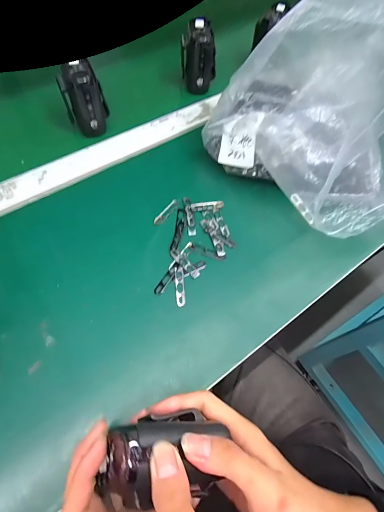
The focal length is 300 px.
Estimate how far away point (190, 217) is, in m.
0.372
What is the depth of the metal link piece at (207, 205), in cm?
38.4
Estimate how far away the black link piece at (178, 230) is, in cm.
36.1
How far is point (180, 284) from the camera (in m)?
0.327
